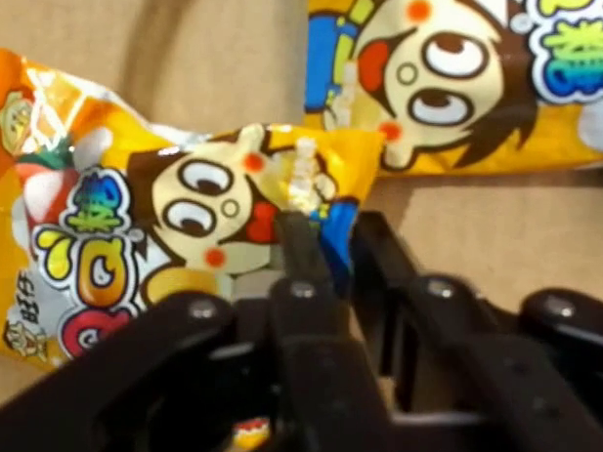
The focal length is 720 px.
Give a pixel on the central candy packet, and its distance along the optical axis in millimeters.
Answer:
(160,220), 174 millimeters

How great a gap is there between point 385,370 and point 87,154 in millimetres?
91

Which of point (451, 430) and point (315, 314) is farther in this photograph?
point (315, 314)

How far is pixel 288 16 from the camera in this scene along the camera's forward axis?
18.7 centimetres

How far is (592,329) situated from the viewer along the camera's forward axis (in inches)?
4.83

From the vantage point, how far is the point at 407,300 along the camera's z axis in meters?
0.13

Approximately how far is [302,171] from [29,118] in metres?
0.07

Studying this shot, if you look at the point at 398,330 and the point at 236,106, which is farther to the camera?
the point at 236,106

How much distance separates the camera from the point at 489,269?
0.599ft

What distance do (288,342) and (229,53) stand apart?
10.6cm

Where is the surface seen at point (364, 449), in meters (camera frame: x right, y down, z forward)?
(0.007, 0.025, 0.084)

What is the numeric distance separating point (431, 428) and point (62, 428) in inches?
1.92

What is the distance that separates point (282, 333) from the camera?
0.372 ft

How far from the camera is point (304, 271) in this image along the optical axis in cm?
13.9

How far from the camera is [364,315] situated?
0.16m

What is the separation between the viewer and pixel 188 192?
0.17 m

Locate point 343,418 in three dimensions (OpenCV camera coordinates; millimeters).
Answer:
(5, 23, 90)

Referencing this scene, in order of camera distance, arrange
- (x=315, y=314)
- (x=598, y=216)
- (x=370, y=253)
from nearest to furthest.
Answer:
(x=315, y=314) → (x=370, y=253) → (x=598, y=216)
